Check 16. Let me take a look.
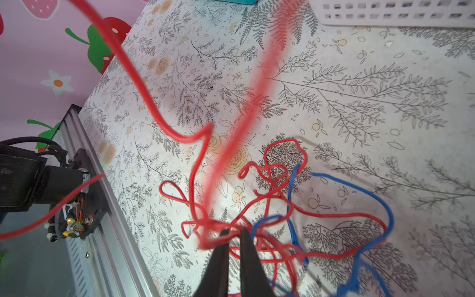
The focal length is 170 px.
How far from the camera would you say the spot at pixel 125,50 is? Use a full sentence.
Looking through the camera, the spot at pixel 125,50 is about 44.7 centimetres away.

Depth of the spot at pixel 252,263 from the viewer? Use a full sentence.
The spot at pixel 252,263 appears at a camera distance of 6.9 centimetres.

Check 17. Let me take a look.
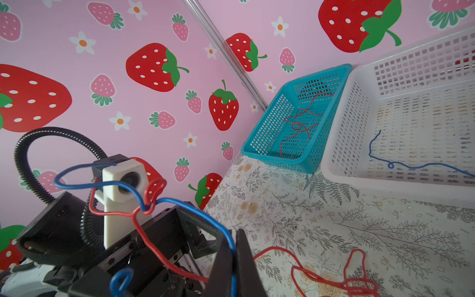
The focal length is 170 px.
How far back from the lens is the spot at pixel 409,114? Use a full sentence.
In this image, the depth of the spot at pixel 409,114 is roughly 38.6 centimetres.

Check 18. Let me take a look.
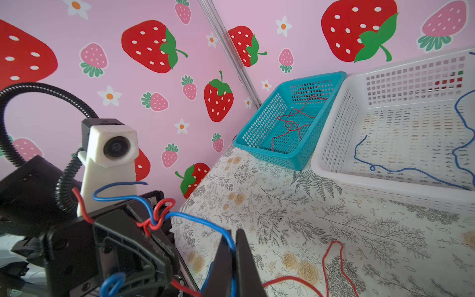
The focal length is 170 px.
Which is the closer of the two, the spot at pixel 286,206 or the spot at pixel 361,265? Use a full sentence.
Comparing the spot at pixel 286,206 and the spot at pixel 361,265, the smaller distance from the camera belongs to the spot at pixel 361,265.

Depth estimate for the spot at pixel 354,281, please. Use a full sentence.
From the viewpoint of this photo, the spot at pixel 354,281 is 28.1 centimetres away.

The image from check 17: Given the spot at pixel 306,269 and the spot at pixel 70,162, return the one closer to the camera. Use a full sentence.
Checking the spot at pixel 306,269 against the spot at pixel 70,162, the one with less depth is the spot at pixel 306,269.

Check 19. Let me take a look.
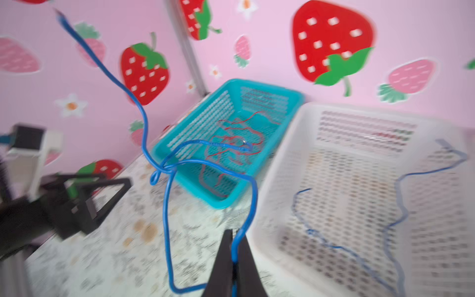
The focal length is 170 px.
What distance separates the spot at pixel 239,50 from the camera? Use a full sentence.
Along the camera's viewing axis, the spot at pixel 239,50 is 53.0 centimetres out.

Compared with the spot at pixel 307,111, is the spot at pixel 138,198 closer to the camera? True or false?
False

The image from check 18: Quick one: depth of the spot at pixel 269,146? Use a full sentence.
The spot at pixel 269,146 lies at roughly 63.2 centimetres from the camera.

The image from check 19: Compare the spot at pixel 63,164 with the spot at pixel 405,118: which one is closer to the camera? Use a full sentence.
Of the spot at pixel 63,164 and the spot at pixel 405,118, the shallower in depth is the spot at pixel 405,118.

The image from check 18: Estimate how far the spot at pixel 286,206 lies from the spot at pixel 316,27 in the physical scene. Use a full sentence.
The distance of the spot at pixel 316,27 from the spot at pixel 286,206 is about 53.1 centimetres.

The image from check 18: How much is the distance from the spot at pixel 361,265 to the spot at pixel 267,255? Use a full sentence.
The distance separating the spot at pixel 361,265 and the spot at pixel 267,255 is roughly 17.6 centimetres.

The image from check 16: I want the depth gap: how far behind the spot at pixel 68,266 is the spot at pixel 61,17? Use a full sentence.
Behind the spot at pixel 68,266, at a greater camera distance, sits the spot at pixel 61,17, by 12.1 centimetres.

